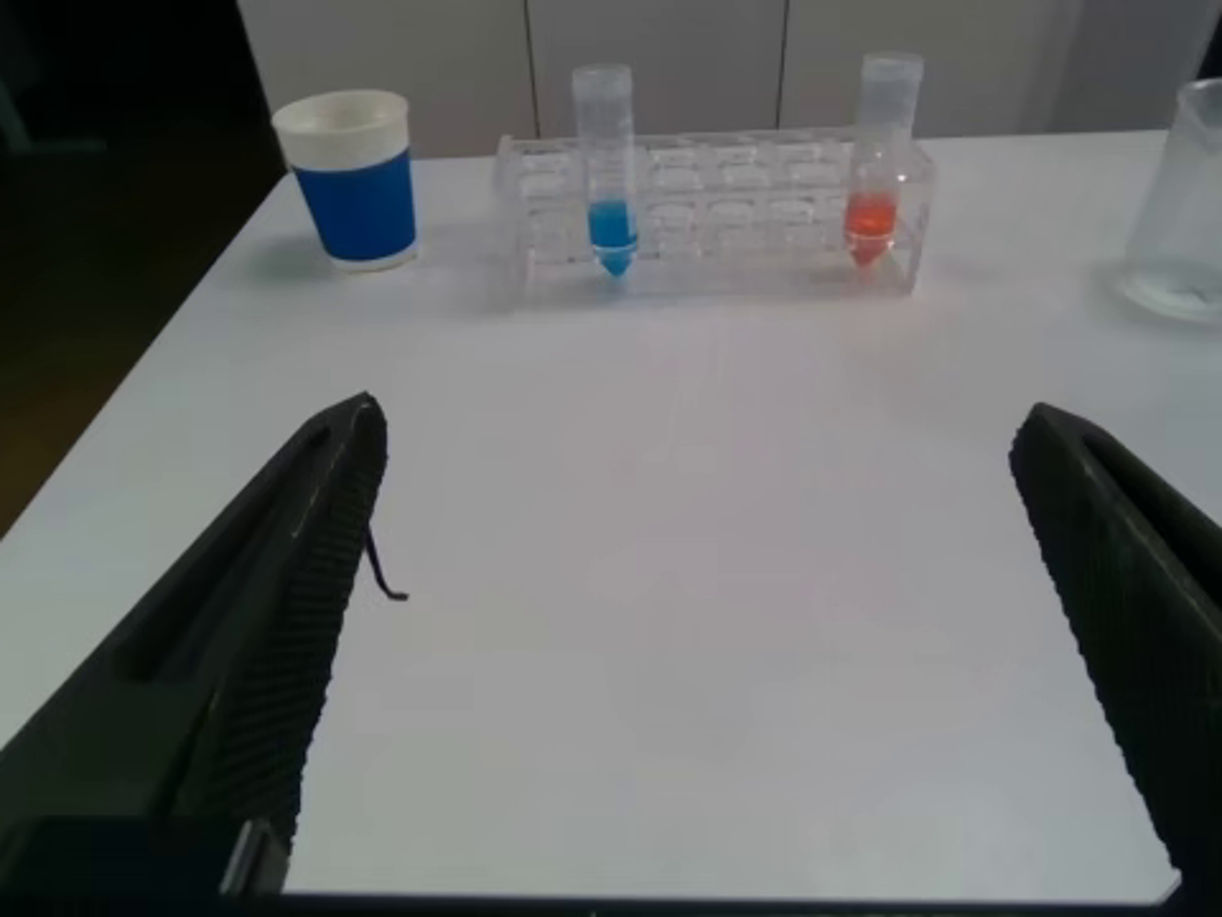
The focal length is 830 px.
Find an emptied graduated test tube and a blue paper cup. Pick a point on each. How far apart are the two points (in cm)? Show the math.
Emptied graduated test tube: pixel (604, 77), depth ≈ 43.0 cm
Blue paper cup: pixel (344, 128), depth ≈ 45.6 cm
Gap across the image ≈ 14.6 cm
Depth gap = 45.6 - 43.0 = 2.6 cm
Straight-line distance = √(gap across the image² + depth gap²) = √(14.6² + 2.6²) = 14.8 cm
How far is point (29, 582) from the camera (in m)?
0.330
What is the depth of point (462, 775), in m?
0.263
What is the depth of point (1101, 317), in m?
0.449
